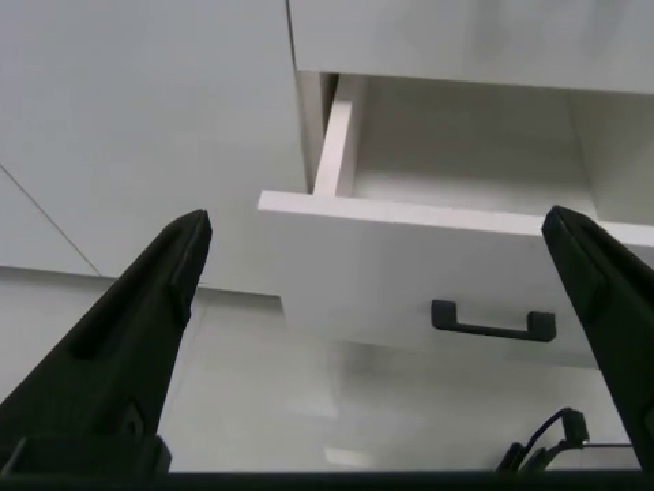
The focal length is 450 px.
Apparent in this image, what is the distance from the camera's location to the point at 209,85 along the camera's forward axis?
37.5 centimetres

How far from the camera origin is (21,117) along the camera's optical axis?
422 millimetres

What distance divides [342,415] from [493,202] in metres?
0.446

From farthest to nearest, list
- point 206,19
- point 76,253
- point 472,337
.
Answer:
point 76,253
point 472,337
point 206,19

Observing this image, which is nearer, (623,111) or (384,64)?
(384,64)

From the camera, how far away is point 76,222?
0.537 m

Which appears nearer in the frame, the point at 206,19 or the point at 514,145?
the point at 206,19

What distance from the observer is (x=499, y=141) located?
62.2cm

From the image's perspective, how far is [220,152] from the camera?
1.416 ft

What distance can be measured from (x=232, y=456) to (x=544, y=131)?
719 millimetres

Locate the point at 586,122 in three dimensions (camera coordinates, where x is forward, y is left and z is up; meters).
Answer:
(0.580, -0.352, 0.167)

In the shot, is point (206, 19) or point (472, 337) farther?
point (472, 337)

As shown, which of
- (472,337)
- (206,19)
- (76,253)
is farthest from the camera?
(76,253)

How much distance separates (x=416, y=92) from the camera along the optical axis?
68.2 centimetres

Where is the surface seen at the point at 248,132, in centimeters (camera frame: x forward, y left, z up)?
(41.1, 7.1, 10.3)

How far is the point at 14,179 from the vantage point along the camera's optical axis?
0.490 meters

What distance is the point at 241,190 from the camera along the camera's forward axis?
0.471 metres

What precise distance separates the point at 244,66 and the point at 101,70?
4.76 inches

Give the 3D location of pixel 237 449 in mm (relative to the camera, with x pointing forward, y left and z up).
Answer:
(757, 152, -349)

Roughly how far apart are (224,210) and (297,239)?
163 mm

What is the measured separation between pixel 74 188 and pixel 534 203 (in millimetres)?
547

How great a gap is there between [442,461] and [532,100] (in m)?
0.591

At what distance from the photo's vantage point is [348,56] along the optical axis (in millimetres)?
346
